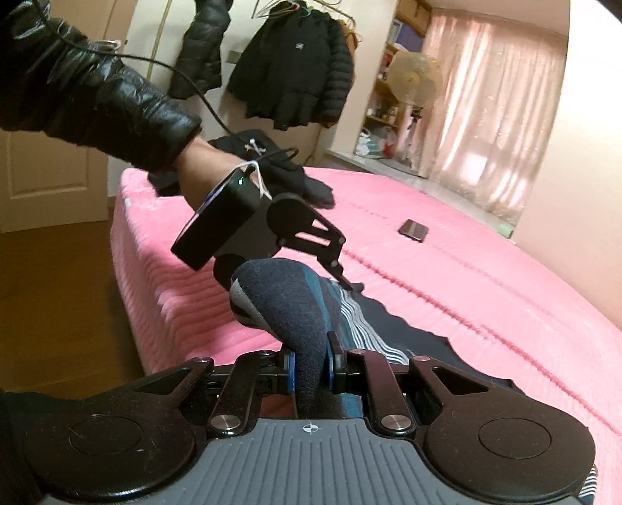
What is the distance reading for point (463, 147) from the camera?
204.0cm

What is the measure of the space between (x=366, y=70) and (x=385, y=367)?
241.3 centimetres

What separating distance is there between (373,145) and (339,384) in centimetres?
259.7

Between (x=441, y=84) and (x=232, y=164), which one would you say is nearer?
(x=232, y=164)

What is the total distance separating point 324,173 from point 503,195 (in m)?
1.56

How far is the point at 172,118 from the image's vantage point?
0.27 metres

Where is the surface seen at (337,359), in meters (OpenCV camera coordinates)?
(0.008, 0.031, 0.098)

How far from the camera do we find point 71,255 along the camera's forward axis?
43.02 inches

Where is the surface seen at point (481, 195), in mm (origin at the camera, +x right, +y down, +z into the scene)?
(1332, -580, 1987)

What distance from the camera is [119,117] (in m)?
0.25

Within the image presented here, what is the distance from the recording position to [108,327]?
2.835 feet

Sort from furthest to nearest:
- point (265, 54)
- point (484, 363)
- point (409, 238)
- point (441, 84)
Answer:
1. point (441, 84)
2. point (265, 54)
3. point (409, 238)
4. point (484, 363)

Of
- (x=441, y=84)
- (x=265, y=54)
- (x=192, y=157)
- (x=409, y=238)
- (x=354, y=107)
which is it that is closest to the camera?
(x=192, y=157)

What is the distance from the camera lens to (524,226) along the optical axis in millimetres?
1192

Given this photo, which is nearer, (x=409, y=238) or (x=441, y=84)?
(x=409, y=238)

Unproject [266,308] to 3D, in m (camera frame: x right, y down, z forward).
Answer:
(-0.018, 0.015, 0.111)

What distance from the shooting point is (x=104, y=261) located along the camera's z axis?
114.7cm

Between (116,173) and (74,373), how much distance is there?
1.22 metres

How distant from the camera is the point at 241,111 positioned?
162.5cm

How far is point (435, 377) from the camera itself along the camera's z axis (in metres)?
0.07

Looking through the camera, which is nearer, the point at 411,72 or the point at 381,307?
the point at 381,307

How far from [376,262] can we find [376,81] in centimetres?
214.9

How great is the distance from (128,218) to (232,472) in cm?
54.6
